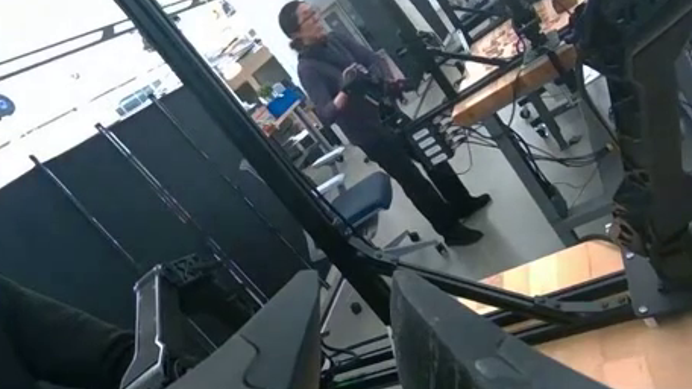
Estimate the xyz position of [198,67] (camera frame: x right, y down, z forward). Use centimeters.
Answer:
(-19.4, -16.5, 63.3)

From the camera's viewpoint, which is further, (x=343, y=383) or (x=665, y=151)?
(x=343, y=383)

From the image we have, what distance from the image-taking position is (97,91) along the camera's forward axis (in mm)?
3029

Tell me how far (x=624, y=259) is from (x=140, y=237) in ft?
6.945

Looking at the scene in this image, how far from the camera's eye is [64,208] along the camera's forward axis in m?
2.048

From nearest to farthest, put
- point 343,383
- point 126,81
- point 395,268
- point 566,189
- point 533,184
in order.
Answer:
point 395,268
point 343,383
point 533,184
point 566,189
point 126,81

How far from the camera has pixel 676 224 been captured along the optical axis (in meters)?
0.543

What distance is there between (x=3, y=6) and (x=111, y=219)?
124.8cm

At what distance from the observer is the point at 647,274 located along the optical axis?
24.86 inches

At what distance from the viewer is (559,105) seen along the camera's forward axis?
2.937 meters

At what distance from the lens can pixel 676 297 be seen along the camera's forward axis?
586 mm

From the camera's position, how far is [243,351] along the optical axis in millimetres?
66

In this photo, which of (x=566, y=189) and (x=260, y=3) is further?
(x=260, y=3)

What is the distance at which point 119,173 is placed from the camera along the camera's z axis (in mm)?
2374

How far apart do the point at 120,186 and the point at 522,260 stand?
190.2 centimetres

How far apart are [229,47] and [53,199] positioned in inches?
86.65

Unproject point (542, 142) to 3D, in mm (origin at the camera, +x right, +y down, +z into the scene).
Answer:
(999, -265, 2585)

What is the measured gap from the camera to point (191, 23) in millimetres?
3649

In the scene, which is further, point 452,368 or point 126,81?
point 126,81

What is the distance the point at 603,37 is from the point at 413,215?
104.73 inches

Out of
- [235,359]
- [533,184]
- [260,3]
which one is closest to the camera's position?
[235,359]

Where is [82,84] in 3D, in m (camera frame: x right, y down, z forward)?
(-1.647, -0.687, 2.970)

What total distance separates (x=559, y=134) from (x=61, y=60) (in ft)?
9.377
